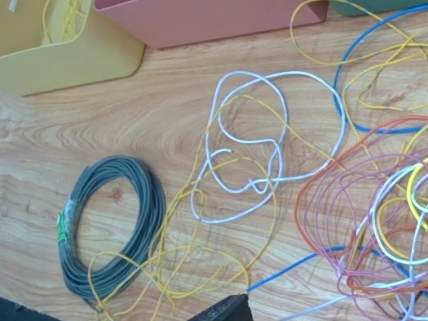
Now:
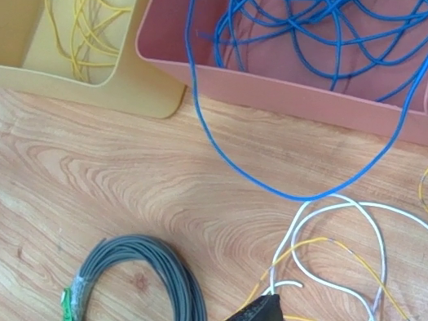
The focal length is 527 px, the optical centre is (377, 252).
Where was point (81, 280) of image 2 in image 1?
[71, 202]
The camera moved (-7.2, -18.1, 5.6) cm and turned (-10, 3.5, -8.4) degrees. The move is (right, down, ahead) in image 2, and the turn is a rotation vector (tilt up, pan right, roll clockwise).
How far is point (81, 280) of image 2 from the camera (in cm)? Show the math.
Match in image 1: (71, 202)
Lens distortion: small
With the camera's turn undone = (71, 202) rotated by (10, -3.5, 8.4) degrees = (31, 52)
Parallax in y = 52 - 280 = -228 px
Pixels from centre = 52 - 252 = -200 px
Depth = (focal length × move down - pixels from centre × move ahead) / parallax = (527 × (-18.1) - (-200) × 5.6) / (-228) = (-9538.7 - (-1120)) / (-228) = -8418.7 / (-228) = 36.9 cm
